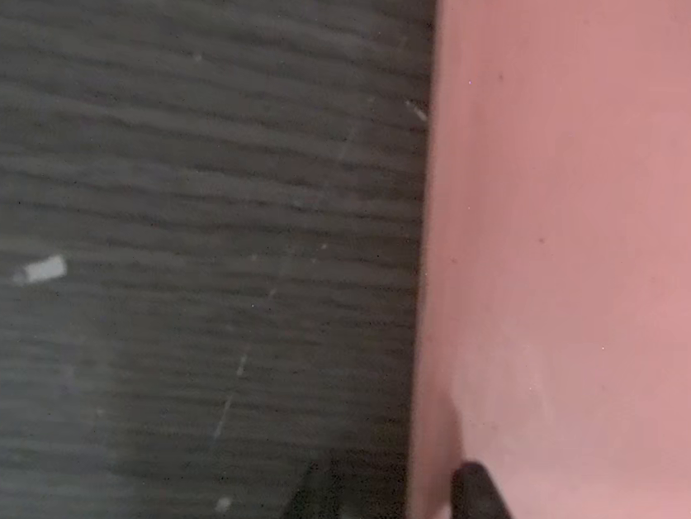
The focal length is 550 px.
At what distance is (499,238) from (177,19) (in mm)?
58

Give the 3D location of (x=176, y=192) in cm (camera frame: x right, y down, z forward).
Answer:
(-2.5, -1.0, 8.5)

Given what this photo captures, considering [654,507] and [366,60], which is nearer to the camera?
[366,60]

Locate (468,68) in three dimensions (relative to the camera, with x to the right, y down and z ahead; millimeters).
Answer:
(19, -28, 81)

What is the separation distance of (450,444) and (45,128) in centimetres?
7.9

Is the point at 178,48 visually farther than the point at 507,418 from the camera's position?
No

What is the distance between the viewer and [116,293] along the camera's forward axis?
0.293 ft

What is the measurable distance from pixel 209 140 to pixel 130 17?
0.019 m

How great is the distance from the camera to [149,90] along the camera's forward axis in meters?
0.080

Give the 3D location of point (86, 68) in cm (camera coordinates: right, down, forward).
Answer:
(-3.6, -2.6, 7.9)

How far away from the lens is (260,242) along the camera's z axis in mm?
89

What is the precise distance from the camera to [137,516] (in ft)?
0.329

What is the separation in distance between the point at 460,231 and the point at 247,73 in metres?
0.040

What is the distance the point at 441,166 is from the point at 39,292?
0.063 metres

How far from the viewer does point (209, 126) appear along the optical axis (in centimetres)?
8.2

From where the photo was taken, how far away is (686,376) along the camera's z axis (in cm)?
9.8

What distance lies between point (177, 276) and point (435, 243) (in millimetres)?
41

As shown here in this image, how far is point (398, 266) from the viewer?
92 mm

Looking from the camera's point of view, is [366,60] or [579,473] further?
[579,473]

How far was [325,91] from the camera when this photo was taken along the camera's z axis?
8.2cm

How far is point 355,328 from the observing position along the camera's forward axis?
0.309 ft
